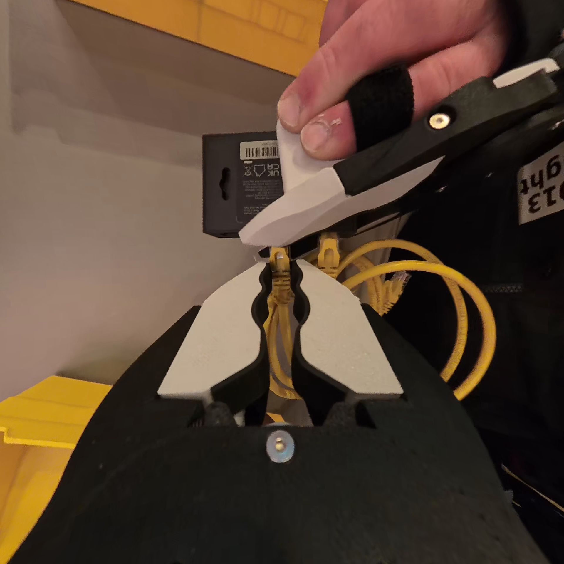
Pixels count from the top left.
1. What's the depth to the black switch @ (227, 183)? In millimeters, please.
130 mm
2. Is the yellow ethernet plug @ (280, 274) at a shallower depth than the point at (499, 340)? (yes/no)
yes
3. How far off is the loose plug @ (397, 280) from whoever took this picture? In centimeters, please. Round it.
19 cm
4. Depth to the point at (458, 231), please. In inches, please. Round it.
11 in
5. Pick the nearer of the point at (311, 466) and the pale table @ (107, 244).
the point at (311, 466)
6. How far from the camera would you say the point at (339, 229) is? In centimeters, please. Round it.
13 cm
